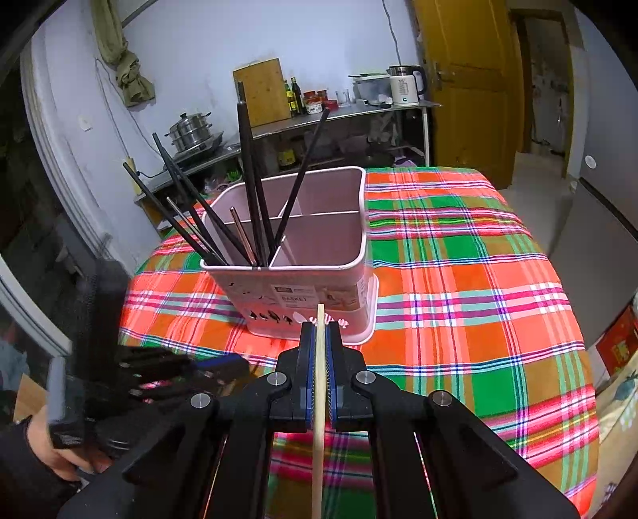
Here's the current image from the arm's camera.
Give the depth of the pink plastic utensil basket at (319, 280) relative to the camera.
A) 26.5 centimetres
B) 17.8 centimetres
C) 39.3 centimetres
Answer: B
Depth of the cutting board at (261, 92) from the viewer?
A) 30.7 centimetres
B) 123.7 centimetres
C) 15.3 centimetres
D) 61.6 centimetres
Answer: B
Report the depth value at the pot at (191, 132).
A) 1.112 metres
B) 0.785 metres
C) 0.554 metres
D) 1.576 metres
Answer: A
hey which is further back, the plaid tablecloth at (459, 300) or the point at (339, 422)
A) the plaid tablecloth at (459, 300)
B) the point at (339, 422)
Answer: A
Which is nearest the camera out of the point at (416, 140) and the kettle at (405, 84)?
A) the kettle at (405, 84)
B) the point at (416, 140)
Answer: A
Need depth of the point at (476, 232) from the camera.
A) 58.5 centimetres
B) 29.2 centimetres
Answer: B
